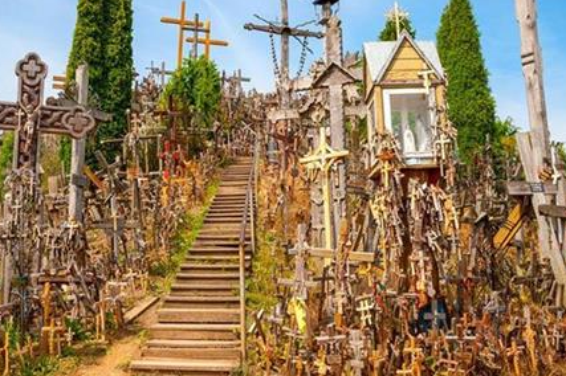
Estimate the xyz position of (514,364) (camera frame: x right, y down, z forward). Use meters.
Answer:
(3.08, 2.35, 8.28)

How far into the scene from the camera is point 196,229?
668 inches

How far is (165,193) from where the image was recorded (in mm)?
17292

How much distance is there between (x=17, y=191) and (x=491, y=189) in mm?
13076

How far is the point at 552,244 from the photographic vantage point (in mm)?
10350

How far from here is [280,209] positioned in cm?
1642

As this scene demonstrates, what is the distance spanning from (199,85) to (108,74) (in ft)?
18.0

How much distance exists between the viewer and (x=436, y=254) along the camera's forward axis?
344 inches

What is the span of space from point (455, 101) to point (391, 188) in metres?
19.8

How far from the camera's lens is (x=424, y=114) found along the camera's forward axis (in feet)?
31.1

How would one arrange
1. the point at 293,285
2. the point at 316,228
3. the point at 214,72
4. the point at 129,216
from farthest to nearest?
1. the point at 214,72
2. the point at 129,216
3. the point at 316,228
4. the point at 293,285

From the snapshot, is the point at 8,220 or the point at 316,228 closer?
the point at 8,220

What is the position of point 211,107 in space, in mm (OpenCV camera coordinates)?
(-3348, -3749, 26914)

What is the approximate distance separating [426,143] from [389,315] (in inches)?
105

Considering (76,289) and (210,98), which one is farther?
(210,98)

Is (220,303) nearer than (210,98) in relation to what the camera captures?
Yes

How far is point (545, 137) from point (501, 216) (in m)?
3.00

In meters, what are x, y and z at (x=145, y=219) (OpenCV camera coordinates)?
(-3.73, 0.84, 15.59)

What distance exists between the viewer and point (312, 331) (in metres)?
8.27

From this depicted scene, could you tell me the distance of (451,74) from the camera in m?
27.5

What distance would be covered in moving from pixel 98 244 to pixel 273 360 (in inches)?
334

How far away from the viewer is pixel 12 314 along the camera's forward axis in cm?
898

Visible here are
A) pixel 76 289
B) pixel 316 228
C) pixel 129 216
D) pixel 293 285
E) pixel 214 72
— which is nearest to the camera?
pixel 293 285
